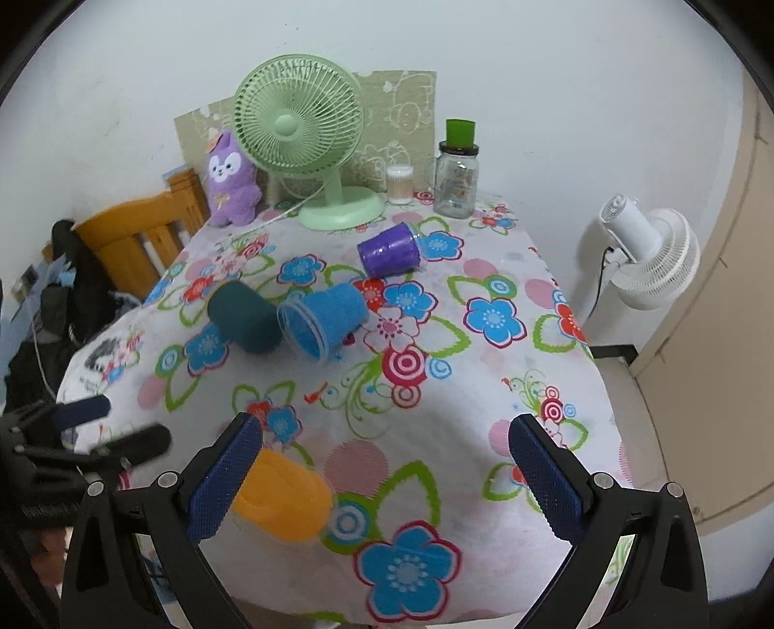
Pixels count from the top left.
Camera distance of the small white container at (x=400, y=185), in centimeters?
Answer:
Roughly 54.7 cm.
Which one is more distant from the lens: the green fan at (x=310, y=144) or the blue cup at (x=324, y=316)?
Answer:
That would be the green fan.
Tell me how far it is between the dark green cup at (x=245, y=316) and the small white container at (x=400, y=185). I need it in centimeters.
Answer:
Around 41.1 cm.
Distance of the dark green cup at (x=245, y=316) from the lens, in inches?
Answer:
About 12.2 in.
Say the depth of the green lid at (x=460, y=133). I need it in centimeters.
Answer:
Looks like 41.5 cm.
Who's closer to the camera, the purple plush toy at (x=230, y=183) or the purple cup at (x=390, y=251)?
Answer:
It's the purple cup.
